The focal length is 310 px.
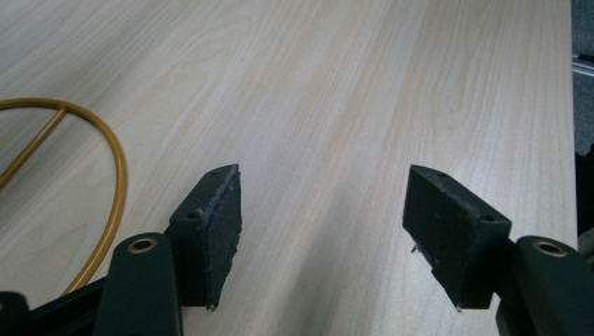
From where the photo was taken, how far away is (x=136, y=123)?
0.191 m

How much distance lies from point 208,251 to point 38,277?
133 millimetres

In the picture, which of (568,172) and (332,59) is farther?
(332,59)

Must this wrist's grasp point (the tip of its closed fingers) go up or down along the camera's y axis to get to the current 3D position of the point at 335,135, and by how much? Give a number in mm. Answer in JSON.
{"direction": "up", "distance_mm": 28}

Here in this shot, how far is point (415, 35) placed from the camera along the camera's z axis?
0.748 ft

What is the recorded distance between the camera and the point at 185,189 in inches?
6.67

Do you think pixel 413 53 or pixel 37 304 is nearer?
pixel 37 304

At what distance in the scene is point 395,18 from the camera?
0.238 m

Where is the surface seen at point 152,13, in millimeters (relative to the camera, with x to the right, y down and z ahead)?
(-117, -125, 244)

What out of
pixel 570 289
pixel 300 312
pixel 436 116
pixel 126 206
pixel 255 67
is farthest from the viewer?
pixel 255 67

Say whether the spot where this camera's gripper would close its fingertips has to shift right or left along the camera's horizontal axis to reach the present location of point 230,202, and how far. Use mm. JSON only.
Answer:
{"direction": "left", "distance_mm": 29}

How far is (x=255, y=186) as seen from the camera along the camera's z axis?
6.68 inches

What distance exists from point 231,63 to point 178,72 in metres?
0.037

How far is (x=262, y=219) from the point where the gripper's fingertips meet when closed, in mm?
58

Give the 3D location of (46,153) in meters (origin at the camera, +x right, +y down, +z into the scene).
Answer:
(-0.150, -0.009, 0.181)

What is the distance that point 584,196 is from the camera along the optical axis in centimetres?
30.7

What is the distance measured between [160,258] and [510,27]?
28.6 cm

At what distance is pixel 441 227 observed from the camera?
0.083m

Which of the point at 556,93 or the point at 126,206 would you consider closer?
the point at 126,206

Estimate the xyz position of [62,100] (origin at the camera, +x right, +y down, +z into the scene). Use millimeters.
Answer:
(-157, -46, 202)

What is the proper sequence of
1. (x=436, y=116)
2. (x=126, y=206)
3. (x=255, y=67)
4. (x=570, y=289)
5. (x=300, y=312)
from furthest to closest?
(x=255, y=67) > (x=436, y=116) > (x=126, y=206) > (x=300, y=312) > (x=570, y=289)

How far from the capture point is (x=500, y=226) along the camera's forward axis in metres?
0.069

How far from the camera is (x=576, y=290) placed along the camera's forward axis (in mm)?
55

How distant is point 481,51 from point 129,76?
0.252m

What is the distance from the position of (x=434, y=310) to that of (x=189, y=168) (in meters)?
0.146

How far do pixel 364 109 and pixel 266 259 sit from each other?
110mm

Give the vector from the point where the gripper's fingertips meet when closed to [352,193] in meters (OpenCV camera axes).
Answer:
(0.021, 0.007, 0.053)
